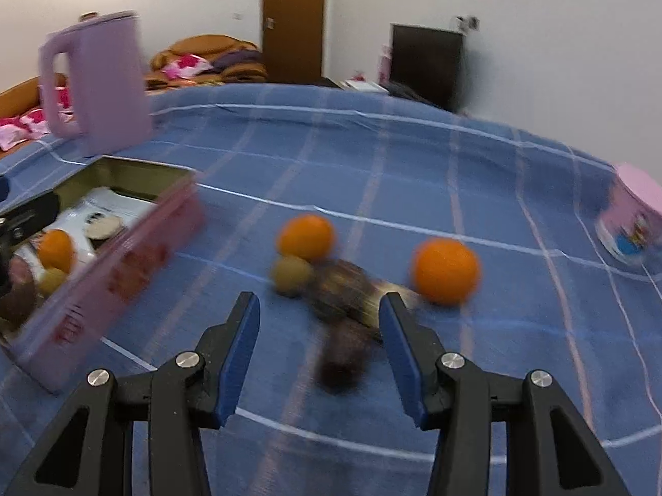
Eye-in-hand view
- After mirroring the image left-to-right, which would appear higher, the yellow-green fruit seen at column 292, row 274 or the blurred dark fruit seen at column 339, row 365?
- The yellow-green fruit
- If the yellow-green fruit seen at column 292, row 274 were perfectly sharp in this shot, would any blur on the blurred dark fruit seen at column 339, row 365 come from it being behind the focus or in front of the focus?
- In front of the focus
